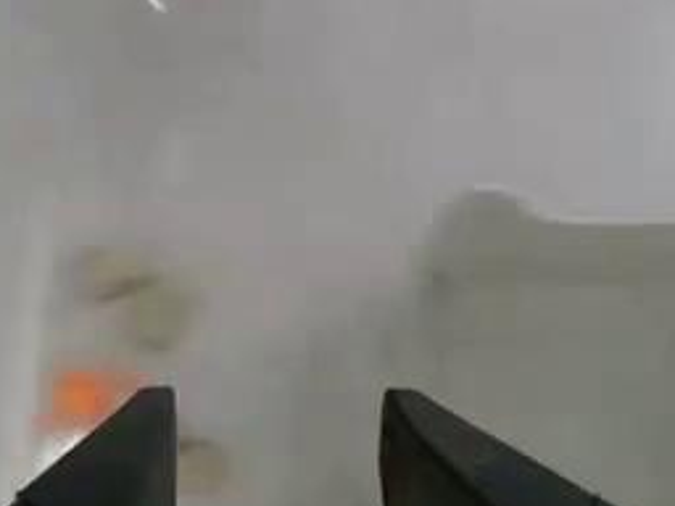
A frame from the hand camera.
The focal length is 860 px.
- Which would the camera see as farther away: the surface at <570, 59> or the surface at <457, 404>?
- The surface at <570, 59> is farther.
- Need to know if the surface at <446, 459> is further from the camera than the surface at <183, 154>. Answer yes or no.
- no
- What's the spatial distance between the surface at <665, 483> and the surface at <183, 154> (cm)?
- About 18.6 cm.
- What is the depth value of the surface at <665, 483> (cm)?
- I'd say 27.3 cm.
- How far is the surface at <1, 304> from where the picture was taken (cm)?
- Depth: 27.0 cm.
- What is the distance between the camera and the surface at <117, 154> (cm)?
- Around 29.0 cm.
